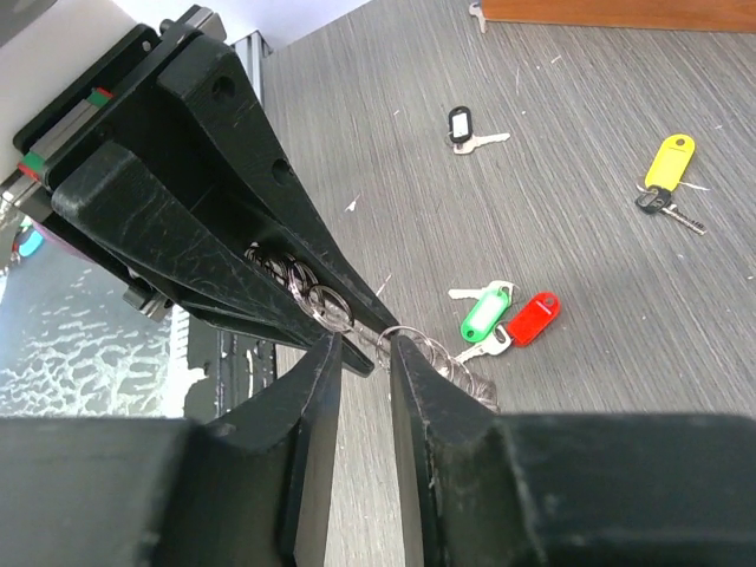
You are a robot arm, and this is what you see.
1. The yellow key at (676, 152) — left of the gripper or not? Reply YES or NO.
NO.
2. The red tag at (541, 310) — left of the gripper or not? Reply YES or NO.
NO.
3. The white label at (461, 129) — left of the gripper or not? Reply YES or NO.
NO.
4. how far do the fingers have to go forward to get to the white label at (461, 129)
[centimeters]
33.1
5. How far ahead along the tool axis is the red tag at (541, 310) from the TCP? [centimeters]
12.9
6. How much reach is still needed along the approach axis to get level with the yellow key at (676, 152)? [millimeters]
225
